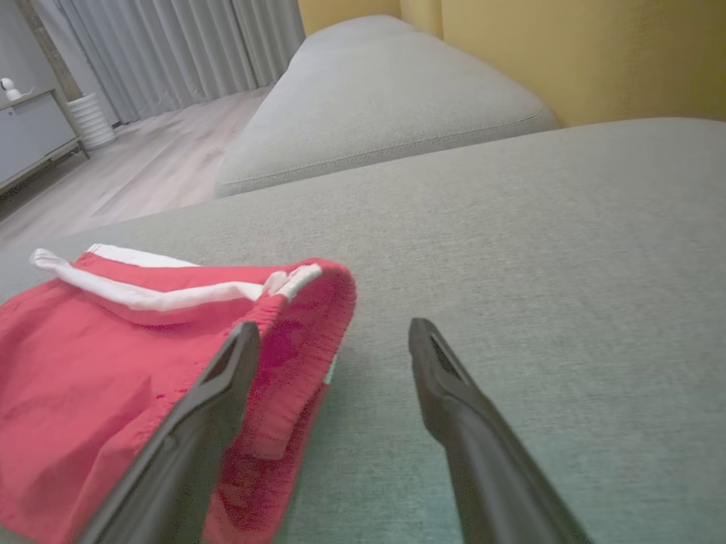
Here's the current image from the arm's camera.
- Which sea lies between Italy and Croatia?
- The Adriatic Sea lies between Italy and Croatia.
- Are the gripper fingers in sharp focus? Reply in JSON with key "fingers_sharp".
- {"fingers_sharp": false}
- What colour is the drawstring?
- White
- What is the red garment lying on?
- The red garment is lying on a grey-green fabric surface.
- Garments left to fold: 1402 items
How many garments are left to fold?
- 1402 items
- Estimate the distance from the camera to the spot located at (638, 52). No need to be exact. Write numbers in words.
- Forty-seven centimetres.
